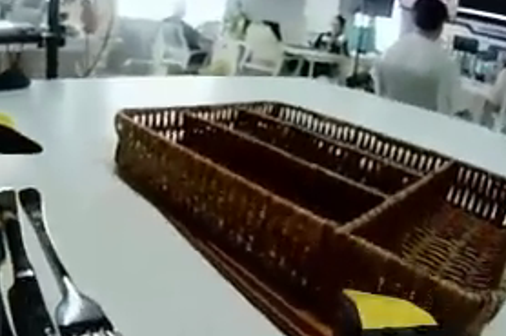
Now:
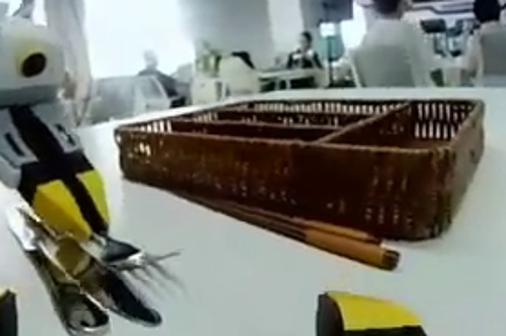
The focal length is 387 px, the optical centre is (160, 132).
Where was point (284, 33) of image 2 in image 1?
[319, 13]
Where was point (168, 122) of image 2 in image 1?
[180, 115]
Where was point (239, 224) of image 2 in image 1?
[235, 294]
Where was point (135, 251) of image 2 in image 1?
[105, 312]
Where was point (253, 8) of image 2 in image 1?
out of view
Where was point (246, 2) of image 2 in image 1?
out of view
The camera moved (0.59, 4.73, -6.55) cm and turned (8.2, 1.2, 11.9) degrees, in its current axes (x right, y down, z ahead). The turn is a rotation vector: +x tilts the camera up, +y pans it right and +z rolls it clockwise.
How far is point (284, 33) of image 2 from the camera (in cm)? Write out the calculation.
In image 1: (319, 13)
Lens distortion: too large to triangulate
Depth by eye ~ 549.2 cm
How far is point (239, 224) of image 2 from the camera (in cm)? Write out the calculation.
In image 1: (235, 294)
Lens distortion: too large to triangulate
Depth by eye ~ 25.6 cm
